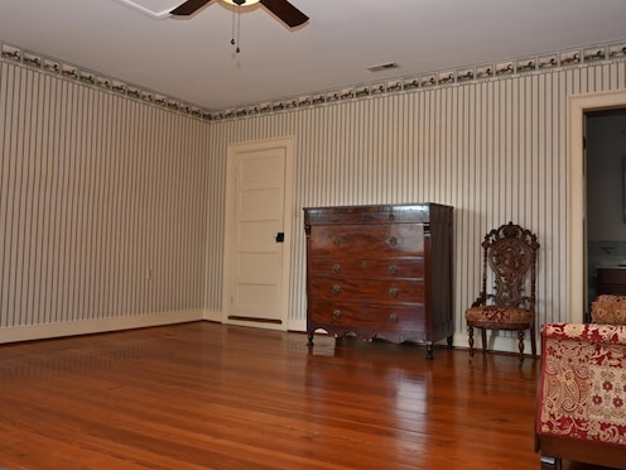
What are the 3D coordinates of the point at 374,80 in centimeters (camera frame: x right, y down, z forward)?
(65, -163, 555)

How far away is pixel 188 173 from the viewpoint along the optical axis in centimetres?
666

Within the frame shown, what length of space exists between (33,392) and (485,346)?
3.40 m

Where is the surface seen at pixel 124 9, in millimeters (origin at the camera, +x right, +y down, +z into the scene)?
(-1440, -1721, 4051)

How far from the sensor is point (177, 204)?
6509 millimetres

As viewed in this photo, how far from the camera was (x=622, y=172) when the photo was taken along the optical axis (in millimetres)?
6409

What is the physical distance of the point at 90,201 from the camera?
551cm

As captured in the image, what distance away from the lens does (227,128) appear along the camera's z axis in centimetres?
680

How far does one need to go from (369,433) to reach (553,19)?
3.37m

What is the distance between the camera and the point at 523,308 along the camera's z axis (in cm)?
442

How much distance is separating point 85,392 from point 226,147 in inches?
163

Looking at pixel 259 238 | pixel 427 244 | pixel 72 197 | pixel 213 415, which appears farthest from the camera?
pixel 259 238

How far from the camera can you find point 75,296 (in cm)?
534

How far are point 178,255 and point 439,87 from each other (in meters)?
3.62

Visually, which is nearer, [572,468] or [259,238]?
[572,468]

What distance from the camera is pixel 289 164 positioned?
6199 mm

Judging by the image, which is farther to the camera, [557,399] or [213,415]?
[213,415]

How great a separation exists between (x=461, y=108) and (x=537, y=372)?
2543mm

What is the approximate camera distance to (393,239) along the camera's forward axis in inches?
181

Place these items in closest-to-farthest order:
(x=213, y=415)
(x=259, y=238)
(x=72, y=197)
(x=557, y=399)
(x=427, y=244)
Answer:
(x=557, y=399) < (x=213, y=415) < (x=427, y=244) < (x=72, y=197) < (x=259, y=238)

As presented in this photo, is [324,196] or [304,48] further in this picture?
[324,196]

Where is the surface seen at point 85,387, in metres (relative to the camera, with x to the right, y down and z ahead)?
(-1.40, 0.94, 3.31)

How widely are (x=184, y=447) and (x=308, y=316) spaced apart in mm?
2780
